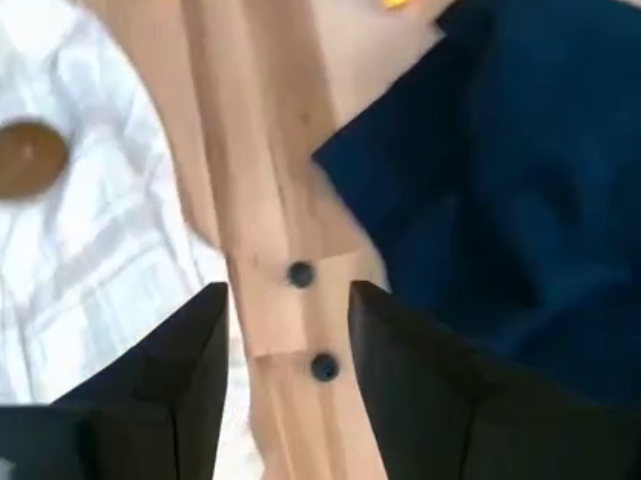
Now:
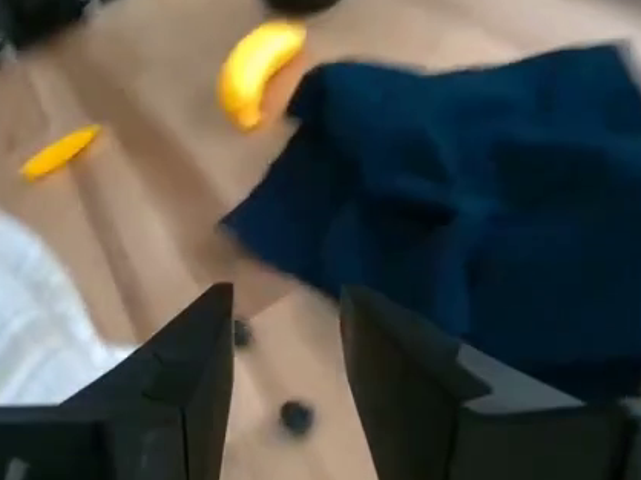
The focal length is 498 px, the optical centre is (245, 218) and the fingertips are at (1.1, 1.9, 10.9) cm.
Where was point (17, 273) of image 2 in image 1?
[122, 134]
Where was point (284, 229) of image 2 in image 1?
[377, 182]
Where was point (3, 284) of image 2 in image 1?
[109, 155]
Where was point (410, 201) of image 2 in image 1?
[506, 247]
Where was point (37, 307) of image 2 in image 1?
[137, 188]
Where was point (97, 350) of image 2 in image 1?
[183, 251]
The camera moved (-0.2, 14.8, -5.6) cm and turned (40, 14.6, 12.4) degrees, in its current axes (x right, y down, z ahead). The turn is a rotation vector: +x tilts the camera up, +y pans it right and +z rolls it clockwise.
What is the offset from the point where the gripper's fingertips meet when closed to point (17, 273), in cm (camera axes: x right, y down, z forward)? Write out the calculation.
In image 1: (122, 134)
Lens distortion: small
Without the rotation = (122, 134) rotated by (-40, -14.6, -12.4) degrees = (-41, 582)
Shift in y = 582 - 273 = 309 px
Pixels from centre = 582 - 218 = 364 px
Depth = (focal length × move down - pixels from centre × move ahead) / shift = (498 × 14.8 - 364 × (-5.6)) / 309 = (7370.4 - (-2038.4)) / 309 = 9408.8 / 309 = 30.4 cm
Right of the camera = (x - centre x) × depth / focal length = (17 - 245) × 30.4 / 498 = -13.9 cm
Down from the camera = (y - centre y) × depth / focal length = (273 - 218) × 30.4 / 498 = 3.4 cm
Offset = (right, down, depth) - fingertips = (-13.9, 3.4, 30.4) - (1.1, 1.9, 10.9) = (-15.0, 1.5, 19.5) cm
Between the fingers? no
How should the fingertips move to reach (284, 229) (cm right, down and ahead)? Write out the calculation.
In image 1: (377, 182)
Lens distortion: small
Without the rotation = (377, 182) rotated by (-40, -14.6, -12.4) degrees = (287, 550)
Shift in y = 550 - 229 = 321 px
Pixels from centre = 550 - 218 = 332 px
Depth = (focal length × move down - pixels from centre × move ahead) / shift = (498 × 14.8 - 332 × (-5.6)) / 321 = (7370.4 - (-1859.2)) / 321 = 9229.6 / 321 = 28.8 cm
Right of the camera = (x - centre x) × depth / focal length = (284 - 245) × 28.8 / 498 = 2.3 cm
Down from the camera = (y - centre y) × depth / focal length = (229 - 218) × 28.8 / 498 = 0.6 cm
Offset = (right, down, depth) - fingertips = (2.3, 0.6, 28.8) - (1.1, 1.9, 10.9) = (1.2, -1.3, 17.9) cm
Between the fingers? no
